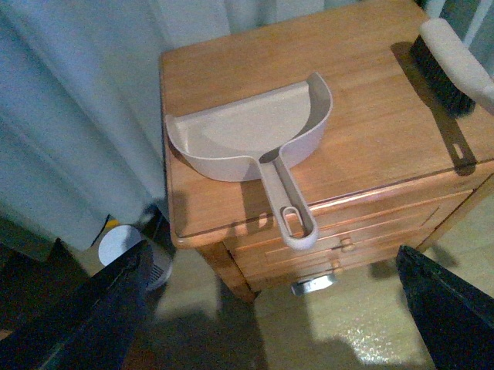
I need to line up with the dustpan handle at (286, 200). How far sideways? A rough figure will do. Reply in plain English.

Roughly 3 cm right.

Tell me the distance from the viewpoint to the dustpan handle at (286, 200). A rough figure will do. Reply in plain English.

Its depth is about 30 cm.

